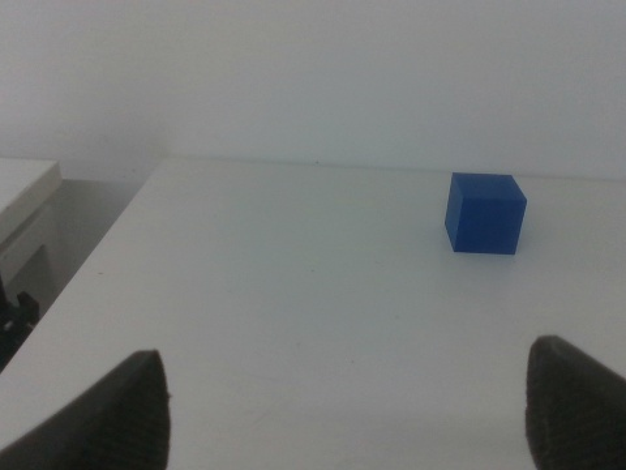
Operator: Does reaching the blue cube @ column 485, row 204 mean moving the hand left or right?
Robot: right
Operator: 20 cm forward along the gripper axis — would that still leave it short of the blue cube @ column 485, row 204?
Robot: yes
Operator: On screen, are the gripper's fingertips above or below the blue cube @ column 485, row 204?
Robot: below
